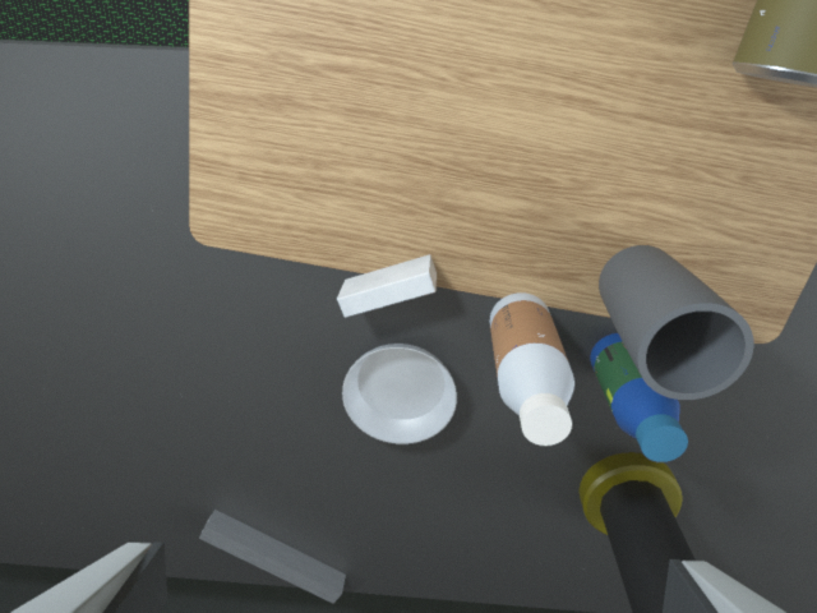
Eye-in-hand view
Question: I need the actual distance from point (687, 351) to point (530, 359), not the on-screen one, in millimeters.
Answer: 119

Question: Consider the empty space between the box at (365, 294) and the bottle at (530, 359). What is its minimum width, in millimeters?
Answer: 57

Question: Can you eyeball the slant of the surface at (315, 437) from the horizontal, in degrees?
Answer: 0

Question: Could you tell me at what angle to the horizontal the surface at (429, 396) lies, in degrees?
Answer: 0

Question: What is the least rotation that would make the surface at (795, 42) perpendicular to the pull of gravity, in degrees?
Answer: 33

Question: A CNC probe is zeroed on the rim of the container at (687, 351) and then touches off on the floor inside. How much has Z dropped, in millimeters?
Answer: 112

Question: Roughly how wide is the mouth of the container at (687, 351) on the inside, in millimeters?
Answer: 59

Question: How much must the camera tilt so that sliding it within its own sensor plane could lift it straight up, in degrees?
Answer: 65

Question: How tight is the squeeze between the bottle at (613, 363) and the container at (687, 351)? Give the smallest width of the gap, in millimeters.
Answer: 15

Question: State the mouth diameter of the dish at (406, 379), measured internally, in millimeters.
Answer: 97

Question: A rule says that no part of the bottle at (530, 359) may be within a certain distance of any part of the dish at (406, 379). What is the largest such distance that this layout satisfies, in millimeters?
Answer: 46

